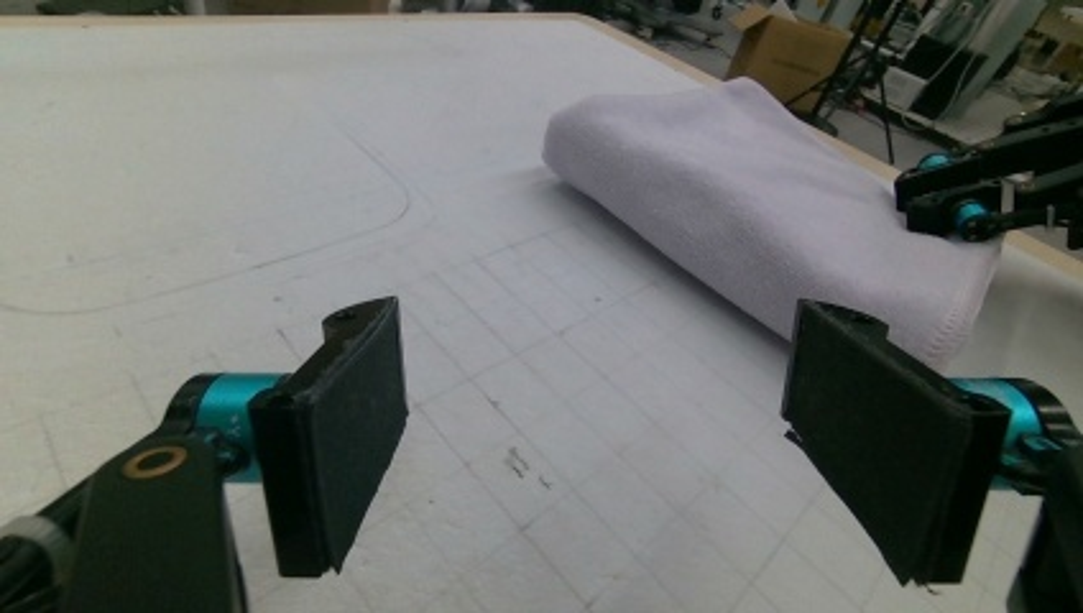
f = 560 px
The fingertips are 6cm off the tabletop.
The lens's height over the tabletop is 14cm.
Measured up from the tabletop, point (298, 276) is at 0cm.
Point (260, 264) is 0cm above the tabletop.
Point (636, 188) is 3cm above the tabletop.
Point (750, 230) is 4cm above the tabletop.
